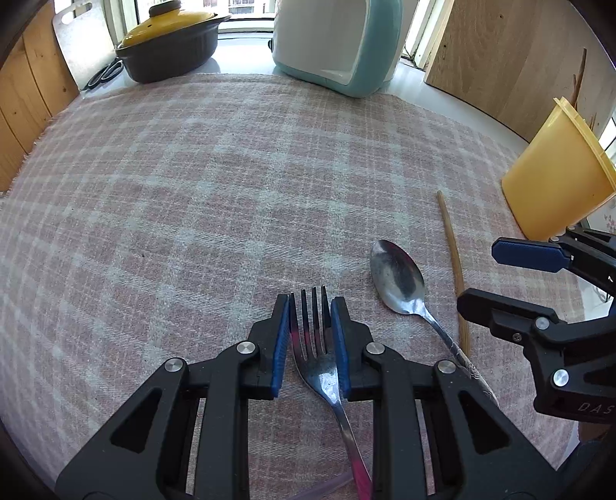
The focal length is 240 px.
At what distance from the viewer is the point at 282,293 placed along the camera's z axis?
0.133 meters

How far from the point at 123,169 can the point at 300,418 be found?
0.235 meters

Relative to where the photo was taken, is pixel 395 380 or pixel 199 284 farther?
pixel 199 284

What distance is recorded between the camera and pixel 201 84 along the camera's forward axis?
0.721 ft

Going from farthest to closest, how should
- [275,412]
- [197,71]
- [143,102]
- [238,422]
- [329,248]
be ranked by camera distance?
[197,71] → [143,102] → [329,248] → [275,412] → [238,422]

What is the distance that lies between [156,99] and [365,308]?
31.4 cm

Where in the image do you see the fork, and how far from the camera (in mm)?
[313,346], 120 mm

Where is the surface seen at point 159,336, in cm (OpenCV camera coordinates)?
(-8.8, 5.5, 11.2)

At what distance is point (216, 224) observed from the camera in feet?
0.481

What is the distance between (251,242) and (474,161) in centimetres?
25.8

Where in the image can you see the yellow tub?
(553, 180)

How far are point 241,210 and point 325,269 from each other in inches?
2.64

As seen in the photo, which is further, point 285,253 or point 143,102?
point 143,102

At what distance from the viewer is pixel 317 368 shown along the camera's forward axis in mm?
115

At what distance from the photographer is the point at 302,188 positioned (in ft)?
0.544

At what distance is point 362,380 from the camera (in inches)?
2.67

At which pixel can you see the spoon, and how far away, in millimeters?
(400, 280), 136 millimeters

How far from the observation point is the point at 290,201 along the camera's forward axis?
0.160 m

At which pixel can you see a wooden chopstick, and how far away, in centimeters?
(455, 260), 15.3 centimeters

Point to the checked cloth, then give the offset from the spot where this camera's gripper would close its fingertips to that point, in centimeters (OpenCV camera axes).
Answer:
(193,192), offset (-8.3, -7.1, 2.4)

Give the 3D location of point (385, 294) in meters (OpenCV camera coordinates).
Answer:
(0.046, 0.031, 0.135)

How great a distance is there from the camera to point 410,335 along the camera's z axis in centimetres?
13.0
